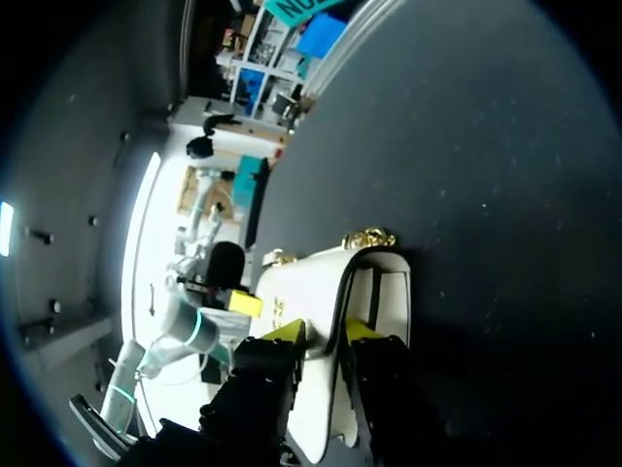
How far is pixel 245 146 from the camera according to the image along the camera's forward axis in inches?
126.55

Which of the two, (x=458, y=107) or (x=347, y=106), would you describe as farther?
(x=347, y=106)

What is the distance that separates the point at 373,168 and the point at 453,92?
0.096 meters

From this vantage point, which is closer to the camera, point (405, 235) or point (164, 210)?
point (405, 235)

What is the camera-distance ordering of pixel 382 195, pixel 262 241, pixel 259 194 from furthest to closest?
1. pixel 259 194
2. pixel 262 241
3. pixel 382 195

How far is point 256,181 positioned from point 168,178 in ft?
8.257

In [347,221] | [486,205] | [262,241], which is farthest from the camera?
[262,241]

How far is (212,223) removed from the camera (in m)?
2.174

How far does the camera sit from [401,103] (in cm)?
13.9

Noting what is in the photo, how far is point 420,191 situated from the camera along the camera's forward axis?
117 millimetres

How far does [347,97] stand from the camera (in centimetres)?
24.4

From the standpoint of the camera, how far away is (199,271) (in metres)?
0.305

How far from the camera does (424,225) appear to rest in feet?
0.365

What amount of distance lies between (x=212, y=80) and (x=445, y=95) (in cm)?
422.8

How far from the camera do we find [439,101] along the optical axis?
0.102m

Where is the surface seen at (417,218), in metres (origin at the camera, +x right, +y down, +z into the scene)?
(0.059, -0.014, 0.117)

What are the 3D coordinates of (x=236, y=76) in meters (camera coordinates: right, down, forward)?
(-1.195, -2.330, 2.022)

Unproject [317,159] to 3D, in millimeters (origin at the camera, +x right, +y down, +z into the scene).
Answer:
(-7, -130, 306)

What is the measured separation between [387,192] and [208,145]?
315.4 centimetres

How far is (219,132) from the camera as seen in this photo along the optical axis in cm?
285.1

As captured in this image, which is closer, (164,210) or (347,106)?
(347,106)

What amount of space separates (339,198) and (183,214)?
10.910 feet

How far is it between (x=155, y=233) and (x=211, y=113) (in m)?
2.251
